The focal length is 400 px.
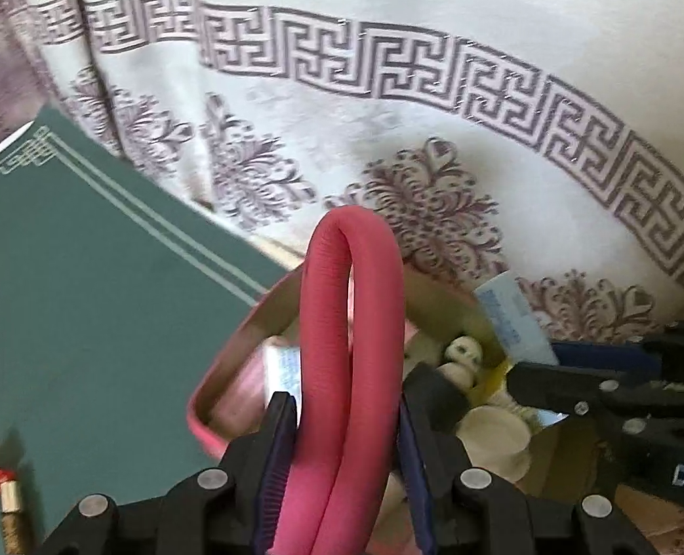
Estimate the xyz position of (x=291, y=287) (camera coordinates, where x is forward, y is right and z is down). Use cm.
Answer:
(30.0, -3.7, 0.8)

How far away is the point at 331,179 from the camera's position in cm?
29.0

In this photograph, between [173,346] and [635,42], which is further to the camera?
[173,346]

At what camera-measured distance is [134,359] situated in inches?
11.94

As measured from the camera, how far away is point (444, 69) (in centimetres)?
20.5

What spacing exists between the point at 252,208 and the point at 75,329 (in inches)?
7.70

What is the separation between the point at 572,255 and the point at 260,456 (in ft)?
0.764

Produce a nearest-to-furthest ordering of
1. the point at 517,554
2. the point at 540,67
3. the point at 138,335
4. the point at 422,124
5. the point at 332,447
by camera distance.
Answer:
the point at 517,554
the point at 332,447
the point at 540,67
the point at 422,124
the point at 138,335

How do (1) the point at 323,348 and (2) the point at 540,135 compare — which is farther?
(2) the point at 540,135

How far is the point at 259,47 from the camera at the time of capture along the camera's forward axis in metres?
0.223

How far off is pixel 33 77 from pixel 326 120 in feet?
1.412

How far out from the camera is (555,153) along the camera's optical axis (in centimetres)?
20.8

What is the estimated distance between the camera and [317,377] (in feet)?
0.387

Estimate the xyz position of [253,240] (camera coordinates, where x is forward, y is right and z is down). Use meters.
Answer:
(0.380, -0.084, -0.035)

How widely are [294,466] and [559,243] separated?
219 mm

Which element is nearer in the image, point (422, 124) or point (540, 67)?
point (540, 67)

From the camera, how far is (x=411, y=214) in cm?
30.2

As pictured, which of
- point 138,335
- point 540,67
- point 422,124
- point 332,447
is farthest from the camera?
point 138,335

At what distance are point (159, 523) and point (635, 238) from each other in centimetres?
25.1

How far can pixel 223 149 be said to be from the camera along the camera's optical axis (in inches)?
12.11

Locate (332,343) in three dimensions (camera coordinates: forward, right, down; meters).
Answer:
(0.121, -0.003, 0.020)

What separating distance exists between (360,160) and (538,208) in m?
0.123

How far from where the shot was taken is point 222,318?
337 mm
